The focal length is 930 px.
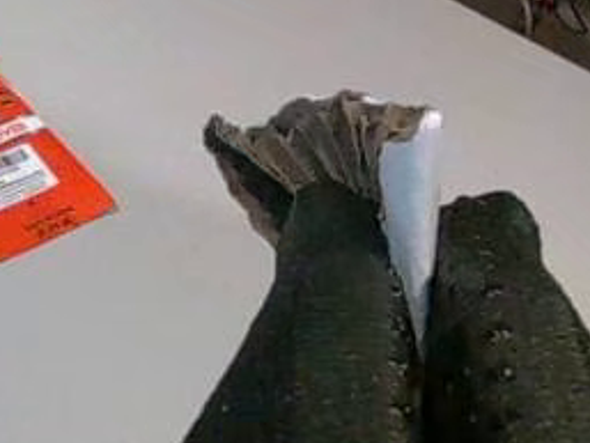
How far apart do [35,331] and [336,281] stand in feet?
0.698

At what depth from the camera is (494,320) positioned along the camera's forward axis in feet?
0.228

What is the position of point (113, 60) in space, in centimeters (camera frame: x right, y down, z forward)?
(-7.6, -6.9, 39.1)

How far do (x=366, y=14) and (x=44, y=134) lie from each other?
263 millimetres

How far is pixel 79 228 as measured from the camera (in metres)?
0.307

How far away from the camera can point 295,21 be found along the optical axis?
1.613 feet

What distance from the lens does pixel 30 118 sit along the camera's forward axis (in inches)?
13.01

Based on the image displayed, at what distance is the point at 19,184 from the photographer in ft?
1.015

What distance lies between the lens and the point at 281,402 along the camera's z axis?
2.48 inches

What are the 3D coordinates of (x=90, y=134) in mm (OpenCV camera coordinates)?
(-76, -33, 347)

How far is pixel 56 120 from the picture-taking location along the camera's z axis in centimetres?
34.6

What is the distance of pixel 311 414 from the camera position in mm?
62

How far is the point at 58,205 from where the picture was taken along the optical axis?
310 millimetres

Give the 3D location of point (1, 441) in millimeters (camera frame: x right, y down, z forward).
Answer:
(-73, 55, 240)
